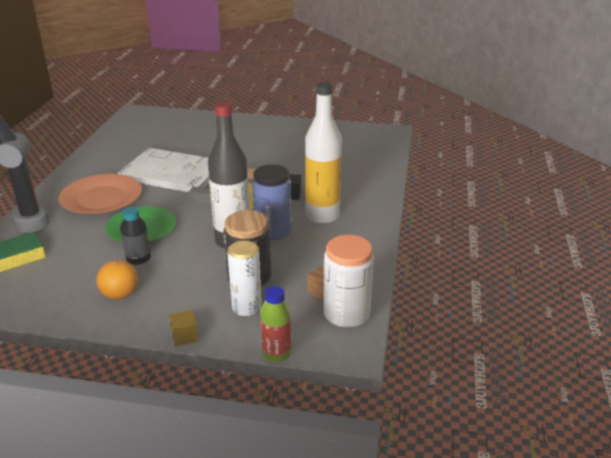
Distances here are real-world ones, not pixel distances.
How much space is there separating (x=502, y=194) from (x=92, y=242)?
1.966 m

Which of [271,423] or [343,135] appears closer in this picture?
[271,423]

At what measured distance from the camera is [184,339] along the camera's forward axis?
112.5 centimetres

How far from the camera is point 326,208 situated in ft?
4.715

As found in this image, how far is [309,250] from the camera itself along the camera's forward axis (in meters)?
1.368

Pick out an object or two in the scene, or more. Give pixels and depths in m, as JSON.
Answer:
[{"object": "jar", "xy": [347, 281], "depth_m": 1.106}, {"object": "can", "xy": [245, 278], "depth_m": 1.142}, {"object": "sponge", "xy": [16, 251], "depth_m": 1.310}, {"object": "book", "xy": [168, 170], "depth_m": 1.626}]

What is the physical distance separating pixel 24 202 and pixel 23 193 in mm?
22

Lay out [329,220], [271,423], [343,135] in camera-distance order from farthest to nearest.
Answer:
[343,135]
[329,220]
[271,423]

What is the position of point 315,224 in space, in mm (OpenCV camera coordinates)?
(21, -11, 1452)

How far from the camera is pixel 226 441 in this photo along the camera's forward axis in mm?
682

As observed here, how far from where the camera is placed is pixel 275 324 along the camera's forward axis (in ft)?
3.455

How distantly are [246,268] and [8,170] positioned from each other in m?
0.582

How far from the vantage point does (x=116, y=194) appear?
1.552 meters

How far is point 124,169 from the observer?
1631 mm

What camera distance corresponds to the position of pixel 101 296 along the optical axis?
1.242 metres

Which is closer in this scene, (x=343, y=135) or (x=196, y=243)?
(x=196, y=243)

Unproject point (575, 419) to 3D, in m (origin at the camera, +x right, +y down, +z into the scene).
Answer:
(0.743, 0.523, 1.823)

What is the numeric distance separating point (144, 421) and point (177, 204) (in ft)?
2.886
